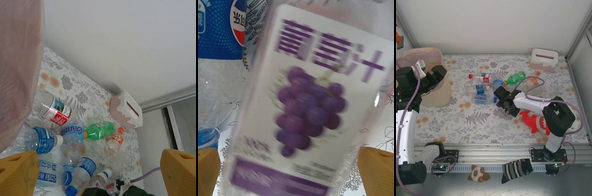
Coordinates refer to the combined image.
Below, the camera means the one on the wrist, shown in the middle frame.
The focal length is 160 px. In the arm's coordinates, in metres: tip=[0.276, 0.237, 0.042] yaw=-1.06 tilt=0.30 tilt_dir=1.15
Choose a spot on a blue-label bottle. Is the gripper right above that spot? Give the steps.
Blue-label bottle: pixel (198, 40)
Going straight down, the gripper lands at: (289, 156)
Offset right in the picture ≈ -0.036 m
Offset up in the picture ≈ 0.063 m
Picture right, in the arm's axes = (cos(yaw), sin(yaw)) = (cos(-1.06), sin(-1.06)) = (0.489, -0.872)
Picture up, in the arm's axes = (-sin(yaw), cos(yaw)) = (0.872, 0.489)
Move = offset right × picture right + offset up × picture up = -0.036 × (0.489, -0.872) + 0.063 × (0.872, 0.489) = (0.037, 0.062) m
New position = tip + move = (0.276, 0.237) + (0.037, 0.062) = (0.313, 0.299) m
Distance to move = √(0.037² + 0.062²) = 0.072 m
Lined up (within 0.02 m)? 0.072 ≥ 0.02, so no
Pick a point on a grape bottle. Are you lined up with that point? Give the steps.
Grape bottle: pixel (308, 106)
Going straight down, the gripper lands at: (289, 156)
Offset right in the picture ≈ 0.011 m
Offset up in the picture ≈ 0.034 m
Picture right, in the arm's axes = (cos(yaw), sin(yaw)) = (cos(-1.06), sin(-1.06)) = (0.489, -0.872)
Picture up, in the arm's axes = (-sin(yaw), cos(yaw)) = (0.872, 0.489)
Move = offset right × picture right + offset up × picture up = 0.011 × (0.489, -0.872) + 0.034 × (0.872, 0.489) = (0.035, 0.007) m
New position = tip + move = (0.276, 0.237) + (0.035, 0.007) = (0.311, 0.244) m
Distance to move = √(0.035² + 0.007²) = 0.036 m
Lined up (within 0.02 m)? 0.036 ≥ 0.02, so no
